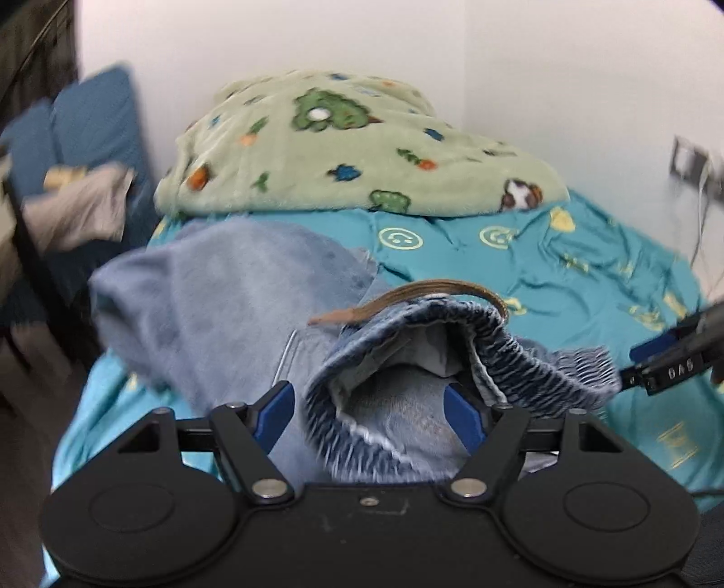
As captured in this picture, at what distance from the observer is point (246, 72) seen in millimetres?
859

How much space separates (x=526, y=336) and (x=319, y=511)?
0.355 meters

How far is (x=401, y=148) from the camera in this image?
0.615m

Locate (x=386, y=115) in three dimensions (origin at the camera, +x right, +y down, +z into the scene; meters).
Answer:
(0.036, -0.436, 0.665)

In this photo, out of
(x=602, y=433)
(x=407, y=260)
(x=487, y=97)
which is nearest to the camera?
(x=602, y=433)

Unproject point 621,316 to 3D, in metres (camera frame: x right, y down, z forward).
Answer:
(0.323, 0.009, 0.346)

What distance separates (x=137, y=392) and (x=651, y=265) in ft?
2.496

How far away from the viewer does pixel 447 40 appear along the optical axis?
0.939 metres

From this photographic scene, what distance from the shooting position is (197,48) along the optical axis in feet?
2.441

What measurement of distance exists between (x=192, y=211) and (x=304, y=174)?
23.0 cm

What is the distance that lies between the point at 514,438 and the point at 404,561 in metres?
0.049

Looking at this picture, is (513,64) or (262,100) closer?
(262,100)

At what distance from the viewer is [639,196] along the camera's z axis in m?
0.544

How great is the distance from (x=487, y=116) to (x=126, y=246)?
1241 mm

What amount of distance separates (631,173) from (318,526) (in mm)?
855

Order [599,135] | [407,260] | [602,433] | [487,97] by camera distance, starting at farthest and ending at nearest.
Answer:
[487,97], [599,135], [407,260], [602,433]

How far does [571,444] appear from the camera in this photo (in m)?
0.069

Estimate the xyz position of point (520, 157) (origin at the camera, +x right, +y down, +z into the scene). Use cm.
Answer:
(33.8, -34.4, 65.1)

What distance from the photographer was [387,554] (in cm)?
4.3

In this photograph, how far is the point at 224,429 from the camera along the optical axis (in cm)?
8.2

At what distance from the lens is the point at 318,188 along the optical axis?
56.6 cm

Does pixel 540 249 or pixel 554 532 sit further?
pixel 540 249

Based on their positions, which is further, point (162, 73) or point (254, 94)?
point (162, 73)
